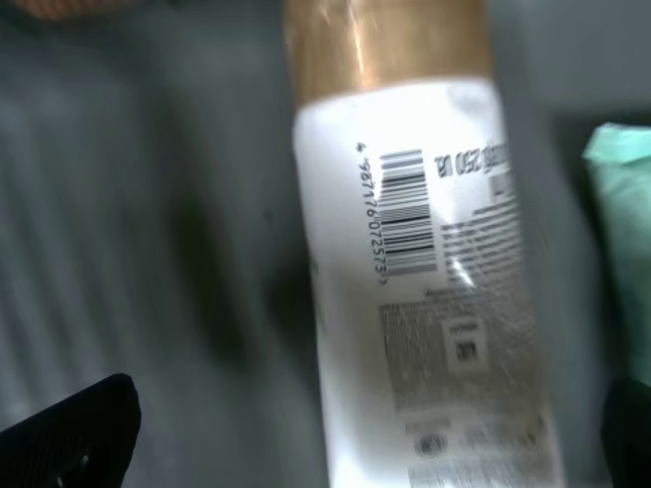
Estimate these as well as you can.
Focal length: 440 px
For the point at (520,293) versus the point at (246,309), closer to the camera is the point at (520,293).
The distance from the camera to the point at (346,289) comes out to 10 cm.
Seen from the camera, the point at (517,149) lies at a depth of 13 cm.
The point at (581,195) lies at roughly 13 cm from the camera.
